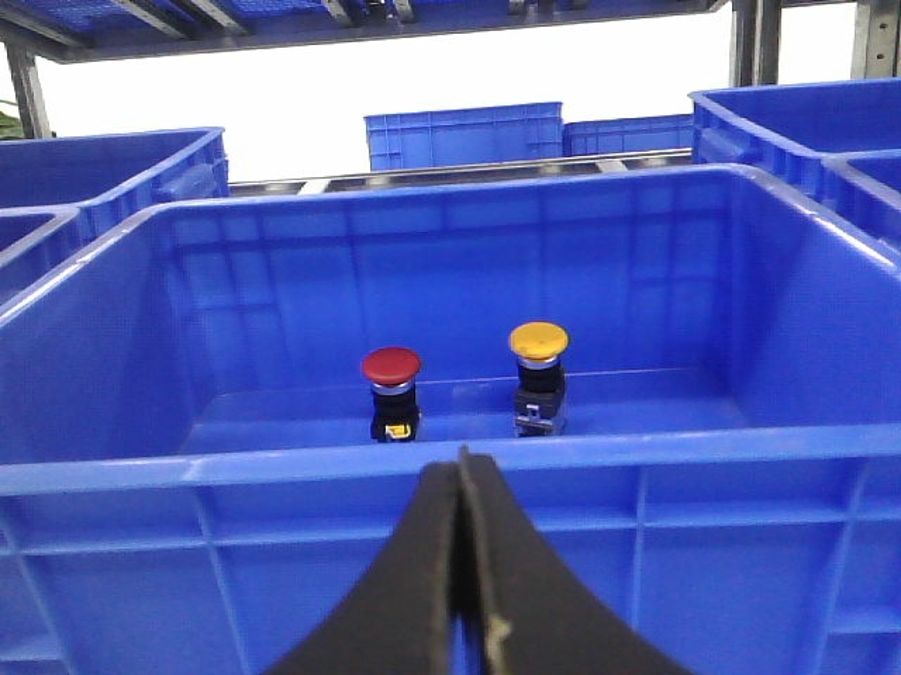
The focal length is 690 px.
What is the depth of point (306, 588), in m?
0.231
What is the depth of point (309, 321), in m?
0.525
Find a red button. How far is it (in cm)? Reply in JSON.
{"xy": [390, 366], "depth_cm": 43.4}
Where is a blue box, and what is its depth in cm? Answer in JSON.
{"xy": [380, 502], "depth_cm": 21.4}
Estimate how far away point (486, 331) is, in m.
0.526
